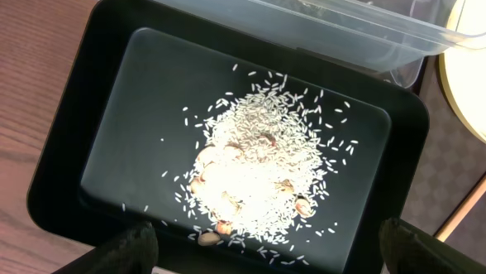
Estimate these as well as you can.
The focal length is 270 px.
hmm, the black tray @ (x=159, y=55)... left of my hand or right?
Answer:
That's left.
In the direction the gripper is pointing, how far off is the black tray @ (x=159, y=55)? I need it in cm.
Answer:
17.3 cm forward.
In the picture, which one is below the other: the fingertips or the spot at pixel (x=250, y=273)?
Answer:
The spot at pixel (x=250, y=273) appears below the fingertips in the picture.
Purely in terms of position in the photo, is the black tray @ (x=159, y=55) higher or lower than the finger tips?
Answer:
In the photo, the black tray @ (x=159, y=55) appears higher than the finger tips.
